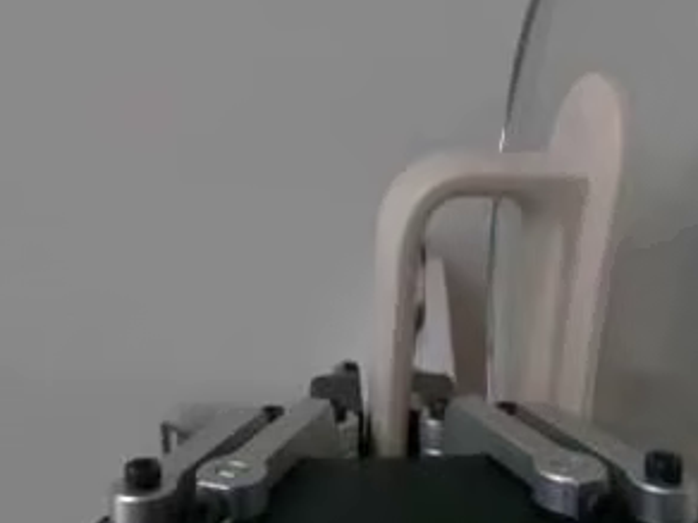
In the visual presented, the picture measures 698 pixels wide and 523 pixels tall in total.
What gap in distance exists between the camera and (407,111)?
23.90 inches

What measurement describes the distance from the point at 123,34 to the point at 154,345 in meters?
0.329

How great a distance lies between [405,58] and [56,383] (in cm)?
49.3

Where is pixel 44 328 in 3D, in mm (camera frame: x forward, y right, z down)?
(763, -296, 64)

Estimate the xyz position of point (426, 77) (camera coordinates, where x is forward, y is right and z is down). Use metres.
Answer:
(0.586, 0.058, -0.140)

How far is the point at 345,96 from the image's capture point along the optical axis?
600 millimetres

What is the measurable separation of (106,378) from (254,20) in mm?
422

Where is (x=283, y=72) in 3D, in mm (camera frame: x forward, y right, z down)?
(587, -50, -144)

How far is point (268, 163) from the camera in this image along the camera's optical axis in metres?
0.646

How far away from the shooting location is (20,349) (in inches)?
30.61

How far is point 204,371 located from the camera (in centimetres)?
80.4

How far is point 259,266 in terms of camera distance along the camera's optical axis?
2.374 feet

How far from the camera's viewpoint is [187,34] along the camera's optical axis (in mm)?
566

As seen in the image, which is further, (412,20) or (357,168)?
(357,168)

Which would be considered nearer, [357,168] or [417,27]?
[417,27]

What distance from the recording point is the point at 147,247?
708 millimetres

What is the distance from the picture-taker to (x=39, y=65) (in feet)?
1.915

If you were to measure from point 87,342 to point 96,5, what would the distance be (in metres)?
0.353

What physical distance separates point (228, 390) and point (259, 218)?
0.215m

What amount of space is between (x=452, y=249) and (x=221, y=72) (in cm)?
25.5
